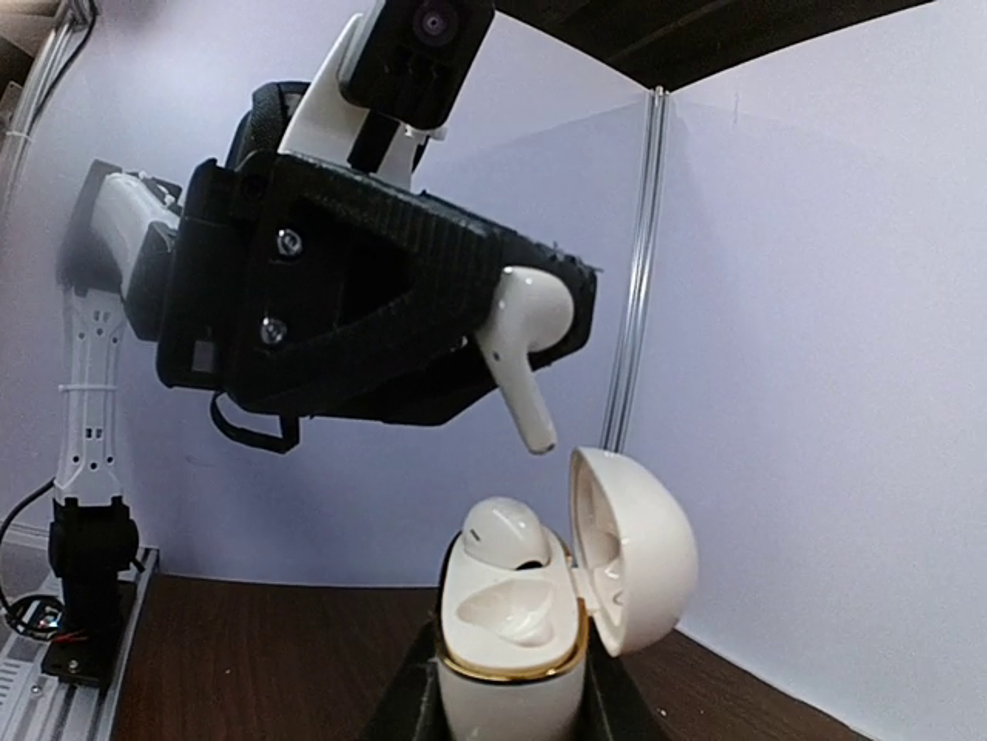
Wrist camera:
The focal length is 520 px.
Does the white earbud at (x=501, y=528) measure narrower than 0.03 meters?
yes
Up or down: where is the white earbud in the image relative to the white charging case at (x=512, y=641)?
up
